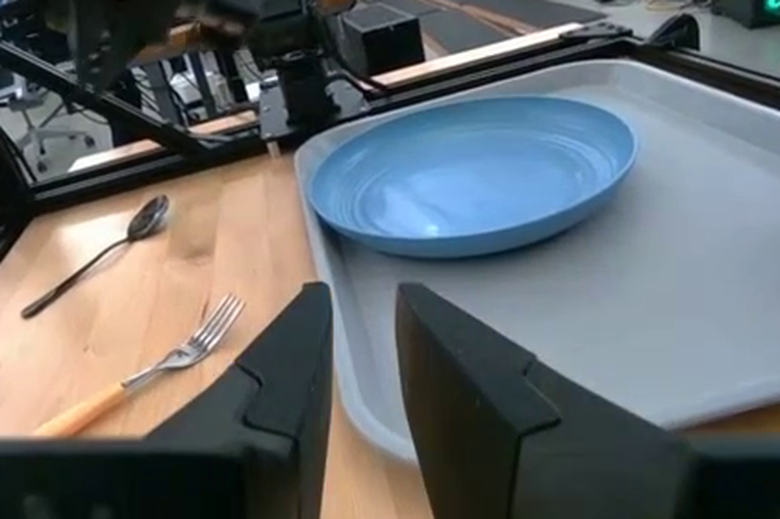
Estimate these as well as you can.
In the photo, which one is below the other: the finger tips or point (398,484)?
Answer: point (398,484)
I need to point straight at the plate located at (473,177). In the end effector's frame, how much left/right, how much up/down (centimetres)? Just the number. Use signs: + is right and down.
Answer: (+12.0, +10.0)
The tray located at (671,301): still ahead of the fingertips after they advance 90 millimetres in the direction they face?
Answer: yes
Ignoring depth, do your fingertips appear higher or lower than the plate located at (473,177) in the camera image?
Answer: lower
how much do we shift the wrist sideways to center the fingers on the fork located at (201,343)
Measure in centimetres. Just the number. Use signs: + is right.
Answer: -8.8
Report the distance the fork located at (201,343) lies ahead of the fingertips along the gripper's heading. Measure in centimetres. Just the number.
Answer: 25.0
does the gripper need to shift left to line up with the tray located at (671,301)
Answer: no
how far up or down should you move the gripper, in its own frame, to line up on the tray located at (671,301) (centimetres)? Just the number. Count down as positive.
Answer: +11.0
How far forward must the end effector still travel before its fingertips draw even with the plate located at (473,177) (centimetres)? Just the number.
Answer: 39.0
